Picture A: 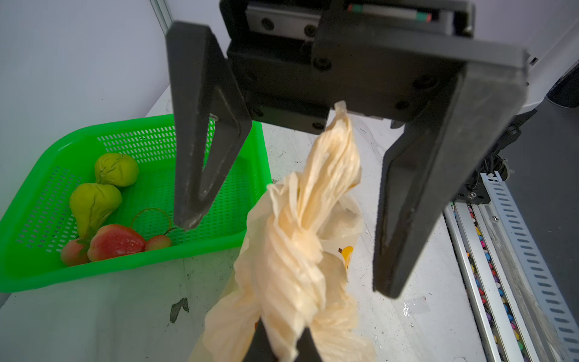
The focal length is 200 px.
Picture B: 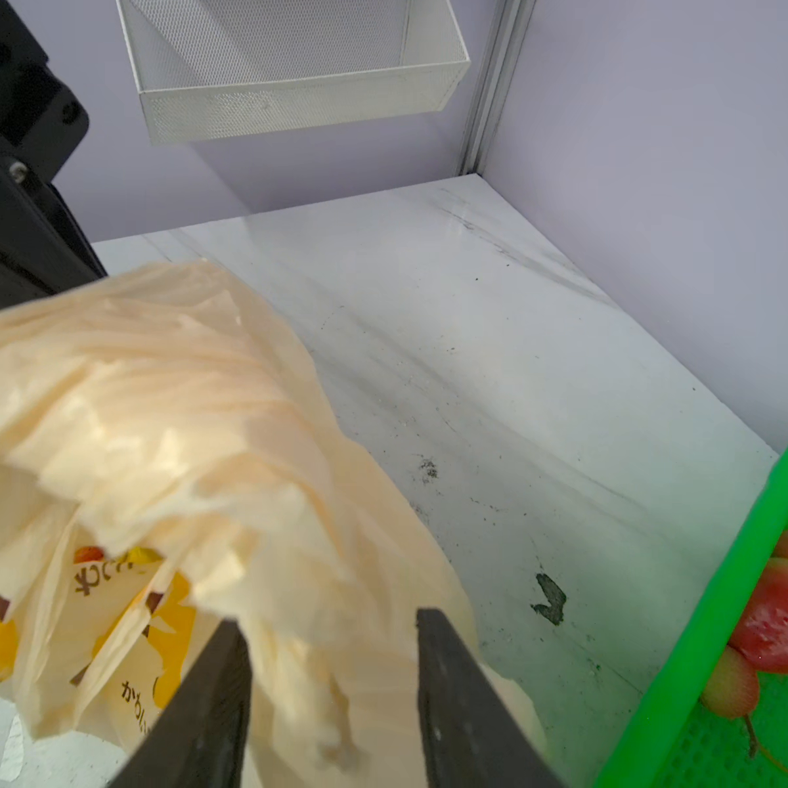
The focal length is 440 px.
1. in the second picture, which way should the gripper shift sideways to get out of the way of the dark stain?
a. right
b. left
b.
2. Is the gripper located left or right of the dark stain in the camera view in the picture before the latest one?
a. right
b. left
a.
